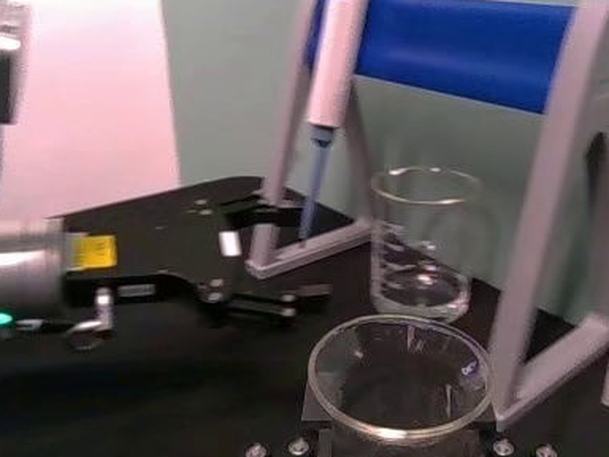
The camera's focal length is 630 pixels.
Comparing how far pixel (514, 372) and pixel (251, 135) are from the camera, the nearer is pixel (514, 372).
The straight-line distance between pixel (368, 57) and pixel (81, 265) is 0.275 m.
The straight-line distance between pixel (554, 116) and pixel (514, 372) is 0.167 m.
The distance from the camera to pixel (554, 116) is 0.364 m.
